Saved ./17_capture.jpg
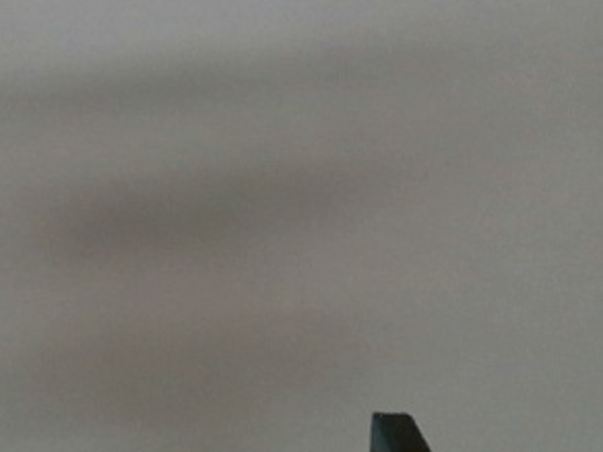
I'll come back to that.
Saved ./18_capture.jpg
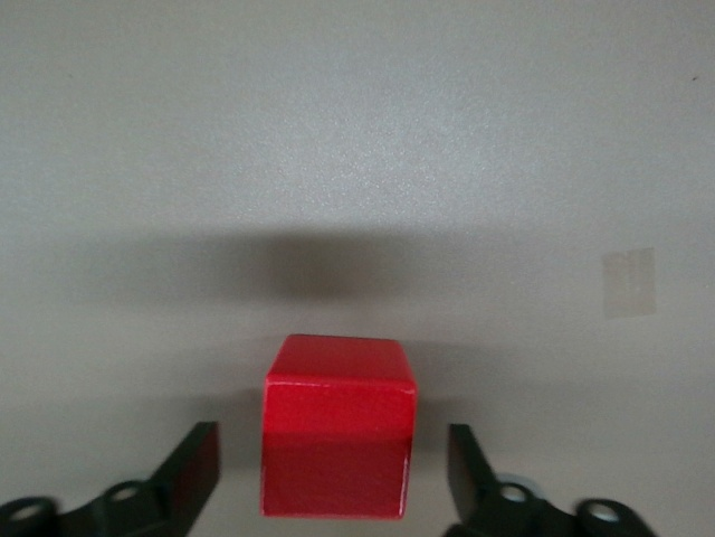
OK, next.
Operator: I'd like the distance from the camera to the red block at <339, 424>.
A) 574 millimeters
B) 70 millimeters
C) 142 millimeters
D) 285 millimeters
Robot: C
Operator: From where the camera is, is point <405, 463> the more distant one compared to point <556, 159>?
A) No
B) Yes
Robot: A
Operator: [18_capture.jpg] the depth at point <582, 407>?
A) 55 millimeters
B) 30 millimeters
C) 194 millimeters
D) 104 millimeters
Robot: C
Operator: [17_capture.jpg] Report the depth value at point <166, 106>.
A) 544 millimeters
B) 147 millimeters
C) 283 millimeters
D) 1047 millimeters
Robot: A
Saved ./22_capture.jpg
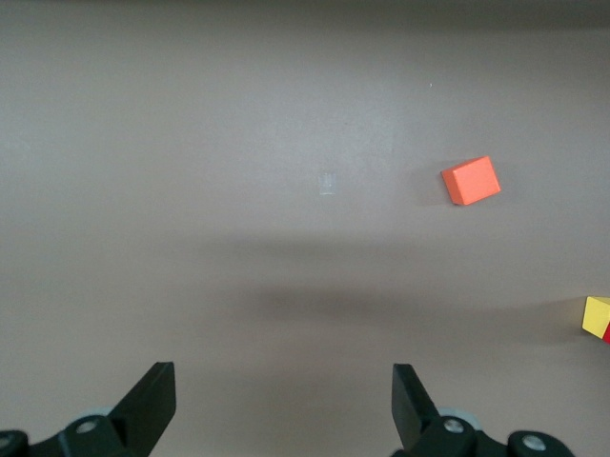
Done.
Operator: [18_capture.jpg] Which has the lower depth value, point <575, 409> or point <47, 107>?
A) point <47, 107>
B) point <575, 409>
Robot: A
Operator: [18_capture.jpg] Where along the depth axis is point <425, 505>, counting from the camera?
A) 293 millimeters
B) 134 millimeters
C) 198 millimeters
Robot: C
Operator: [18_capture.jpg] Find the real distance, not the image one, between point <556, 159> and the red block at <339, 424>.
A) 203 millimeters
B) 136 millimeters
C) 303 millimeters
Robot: B
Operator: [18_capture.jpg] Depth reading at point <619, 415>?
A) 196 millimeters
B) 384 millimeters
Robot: A
